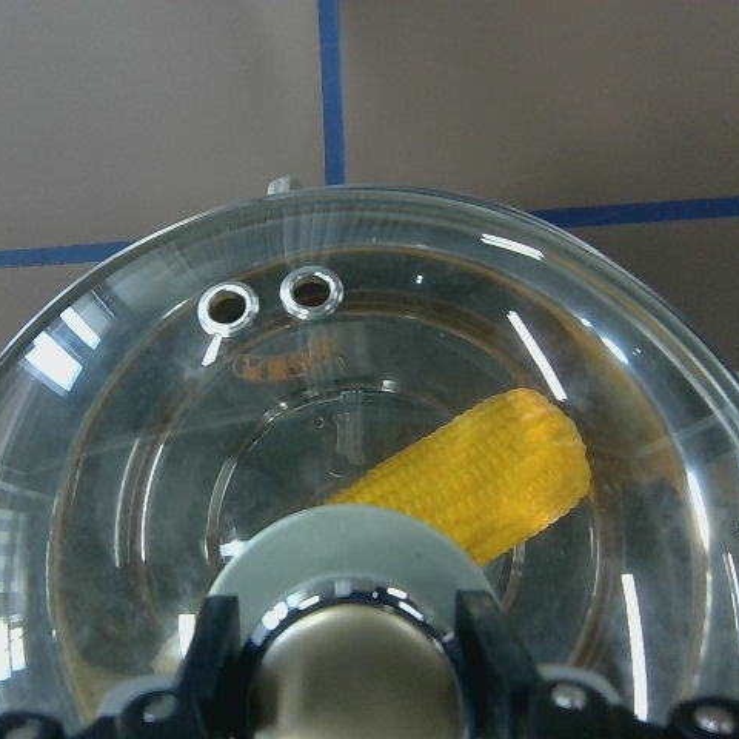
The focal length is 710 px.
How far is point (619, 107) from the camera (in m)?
0.351
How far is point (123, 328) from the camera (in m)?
0.222
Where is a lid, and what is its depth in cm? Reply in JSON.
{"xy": [279, 339], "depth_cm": 23.9}
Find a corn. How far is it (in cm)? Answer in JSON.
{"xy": [491, 478], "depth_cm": 24.7}
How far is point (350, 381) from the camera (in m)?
0.250
